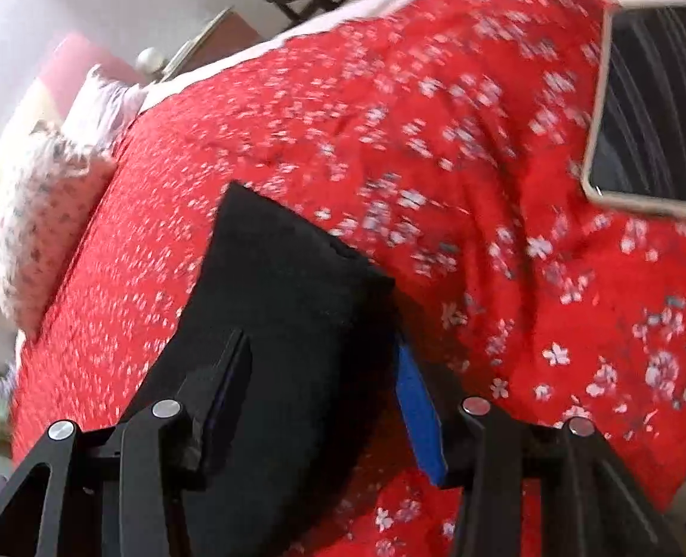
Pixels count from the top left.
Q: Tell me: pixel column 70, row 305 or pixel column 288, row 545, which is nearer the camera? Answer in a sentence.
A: I'd say pixel column 288, row 545.
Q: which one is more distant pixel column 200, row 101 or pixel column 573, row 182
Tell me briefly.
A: Looks like pixel column 200, row 101.
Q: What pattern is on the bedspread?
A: Small white flowers
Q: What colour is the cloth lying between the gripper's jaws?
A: Black
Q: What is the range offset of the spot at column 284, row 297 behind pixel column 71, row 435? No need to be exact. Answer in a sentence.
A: The spot at column 284, row 297 is farther by 0.11m.
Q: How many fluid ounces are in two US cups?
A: There are 16 fluid ounces in two US cups.
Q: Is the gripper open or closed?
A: The gripper is open.
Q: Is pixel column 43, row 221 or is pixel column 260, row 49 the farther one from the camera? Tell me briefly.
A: Looks like pixel column 43, row 221.
